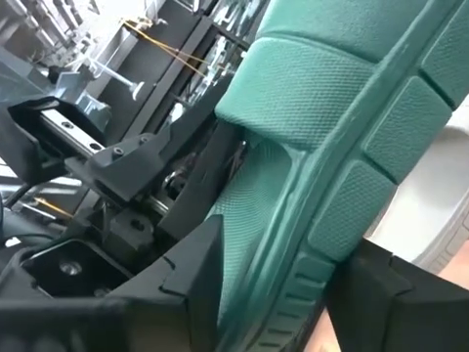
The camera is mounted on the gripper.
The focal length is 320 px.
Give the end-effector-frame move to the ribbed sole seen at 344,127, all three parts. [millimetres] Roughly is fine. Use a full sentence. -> Along the gripper's own axes, the ribbed sole seen at 344,127 is offset from the fingertips by 15 millimeters to the right, 38 millimeters up and 16 millimeters back.
